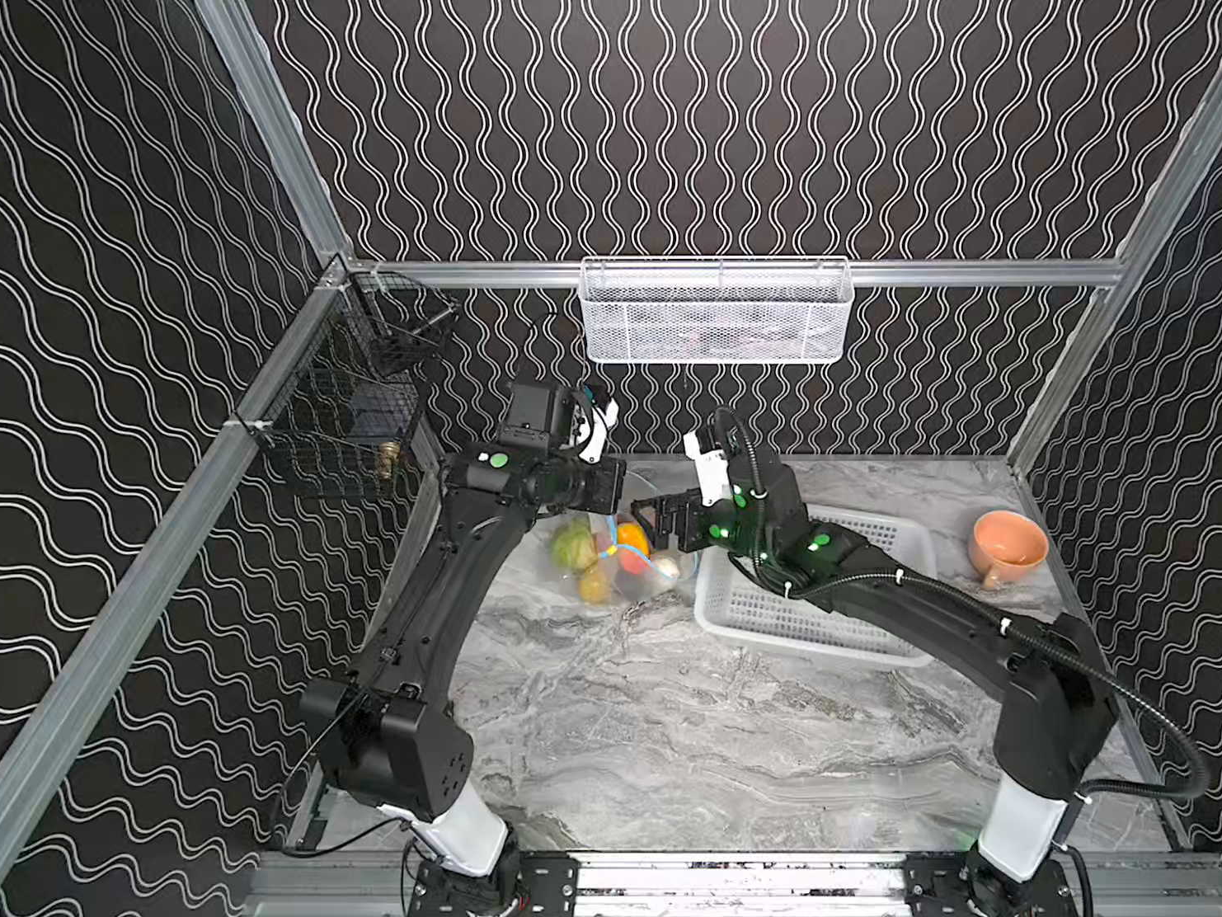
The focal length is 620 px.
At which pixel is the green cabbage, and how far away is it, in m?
(575, 543), 1.002 m
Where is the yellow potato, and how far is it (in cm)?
(596, 585), 96.4 cm
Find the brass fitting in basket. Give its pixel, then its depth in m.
(387, 450), 0.829 m
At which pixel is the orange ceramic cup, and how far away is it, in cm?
(1003, 545), 106.5 cm
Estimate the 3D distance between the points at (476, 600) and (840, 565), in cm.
33.2
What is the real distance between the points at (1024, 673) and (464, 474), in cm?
48.9
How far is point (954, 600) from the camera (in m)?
0.53
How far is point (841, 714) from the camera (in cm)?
90.7
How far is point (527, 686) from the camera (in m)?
0.93
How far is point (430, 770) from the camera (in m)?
0.45
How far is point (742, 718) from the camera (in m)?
0.90
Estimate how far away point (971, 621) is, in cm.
51.5
